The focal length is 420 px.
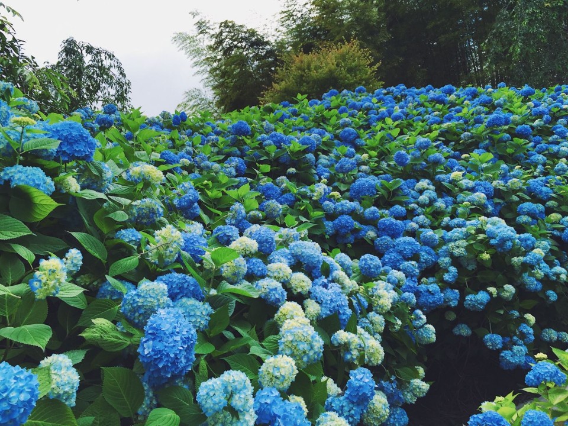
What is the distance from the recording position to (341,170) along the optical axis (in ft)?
11.0

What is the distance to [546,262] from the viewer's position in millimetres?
2914

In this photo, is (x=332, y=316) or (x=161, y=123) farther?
(x=161, y=123)

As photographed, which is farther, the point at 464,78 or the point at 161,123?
the point at 464,78

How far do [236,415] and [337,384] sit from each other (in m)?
0.59

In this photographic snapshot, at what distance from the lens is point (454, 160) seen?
3.78 metres

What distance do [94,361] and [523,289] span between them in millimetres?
2738

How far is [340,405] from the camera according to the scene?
1.26 meters

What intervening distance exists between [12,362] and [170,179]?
1387 mm

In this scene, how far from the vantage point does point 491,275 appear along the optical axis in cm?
263

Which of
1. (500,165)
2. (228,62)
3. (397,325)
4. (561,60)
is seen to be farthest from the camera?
(228,62)

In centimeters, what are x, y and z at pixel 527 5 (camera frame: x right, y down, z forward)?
(696, -595, 1196)

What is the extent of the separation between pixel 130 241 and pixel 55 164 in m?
0.34

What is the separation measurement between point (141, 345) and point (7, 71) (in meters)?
6.09

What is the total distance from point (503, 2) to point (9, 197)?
1873 centimetres

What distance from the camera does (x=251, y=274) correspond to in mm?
1461

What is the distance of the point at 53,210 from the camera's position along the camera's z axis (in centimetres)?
127

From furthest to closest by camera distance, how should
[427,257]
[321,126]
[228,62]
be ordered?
[228,62]
[321,126]
[427,257]

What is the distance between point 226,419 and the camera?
91 cm

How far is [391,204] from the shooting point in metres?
3.20

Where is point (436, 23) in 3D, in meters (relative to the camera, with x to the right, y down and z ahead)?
(6.16, -7.66, 16.91)

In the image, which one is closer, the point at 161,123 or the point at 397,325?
the point at 397,325

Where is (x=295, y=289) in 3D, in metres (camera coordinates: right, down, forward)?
(0.04, 0.27, 1.47)
